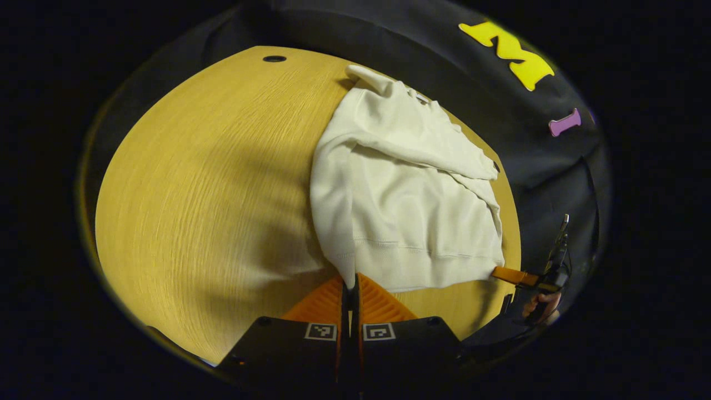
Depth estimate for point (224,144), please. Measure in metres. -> 0.151
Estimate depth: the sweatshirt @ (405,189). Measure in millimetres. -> 214
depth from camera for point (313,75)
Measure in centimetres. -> 26.1
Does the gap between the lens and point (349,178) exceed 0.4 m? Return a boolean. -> false
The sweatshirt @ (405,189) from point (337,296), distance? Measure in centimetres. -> 16.2
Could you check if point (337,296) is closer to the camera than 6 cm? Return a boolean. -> false
